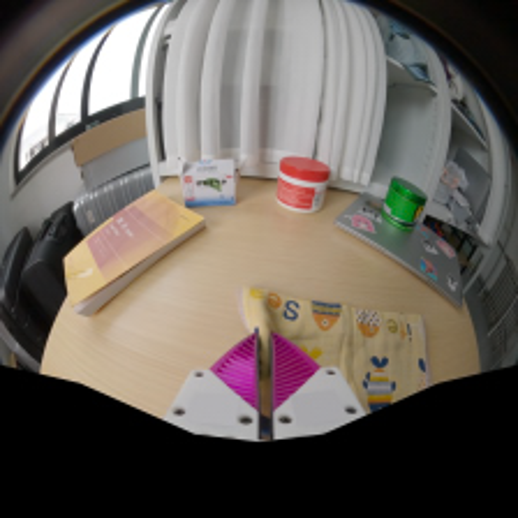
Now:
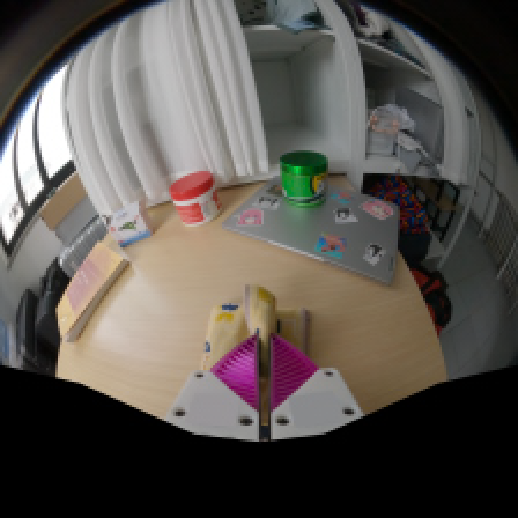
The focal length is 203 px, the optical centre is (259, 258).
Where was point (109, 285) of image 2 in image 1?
[173, 248]
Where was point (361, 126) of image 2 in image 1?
[437, 174]
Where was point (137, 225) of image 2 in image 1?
[224, 187]
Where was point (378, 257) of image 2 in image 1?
[454, 286]
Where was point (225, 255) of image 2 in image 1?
[343, 252]
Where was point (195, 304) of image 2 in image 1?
[324, 298]
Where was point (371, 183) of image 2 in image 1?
hidden
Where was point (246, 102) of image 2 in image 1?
[373, 116]
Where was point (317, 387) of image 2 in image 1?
on the gripper
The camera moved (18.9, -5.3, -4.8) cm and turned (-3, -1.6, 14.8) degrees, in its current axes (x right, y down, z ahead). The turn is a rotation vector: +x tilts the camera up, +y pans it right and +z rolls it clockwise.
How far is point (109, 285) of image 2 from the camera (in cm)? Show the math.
In image 1: (173, 248)
Lens distortion: too large to triangulate
Estimated depth ~ 32.7 cm
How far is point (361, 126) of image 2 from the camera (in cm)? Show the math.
In image 1: (437, 174)
Lens distortion: too large to triangulate
Estimated depth ~ 37.8 cm
